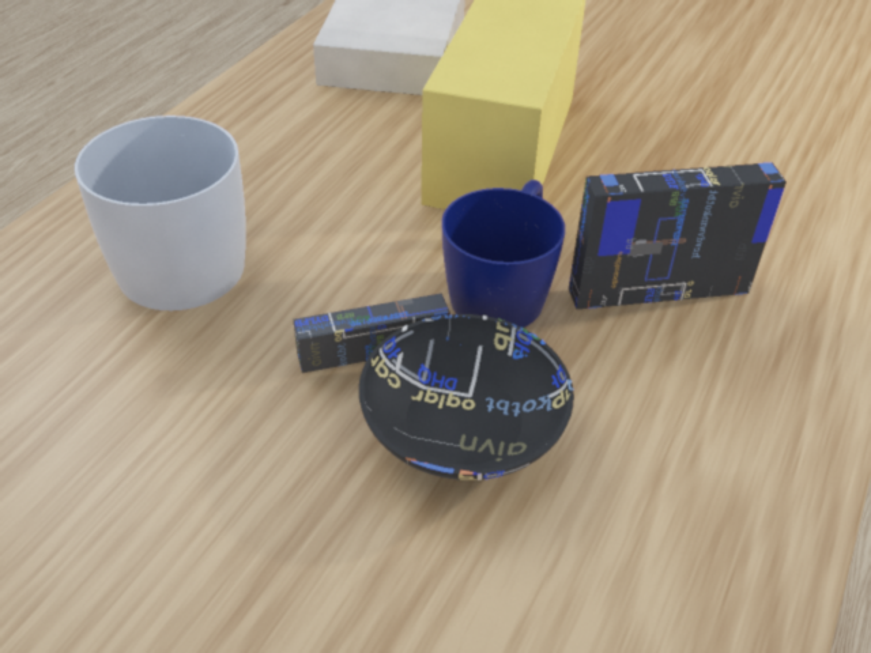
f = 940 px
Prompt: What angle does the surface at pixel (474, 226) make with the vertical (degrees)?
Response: 6

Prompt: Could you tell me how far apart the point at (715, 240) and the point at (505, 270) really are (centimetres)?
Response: 13.7

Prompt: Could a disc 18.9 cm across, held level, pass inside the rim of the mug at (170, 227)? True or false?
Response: False

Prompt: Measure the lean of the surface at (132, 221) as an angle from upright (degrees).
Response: 0

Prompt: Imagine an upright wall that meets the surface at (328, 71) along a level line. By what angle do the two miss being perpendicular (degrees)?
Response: 90

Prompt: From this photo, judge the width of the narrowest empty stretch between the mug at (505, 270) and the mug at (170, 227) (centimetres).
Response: 12.4

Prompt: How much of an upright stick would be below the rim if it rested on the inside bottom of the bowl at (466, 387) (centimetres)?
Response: 2.6

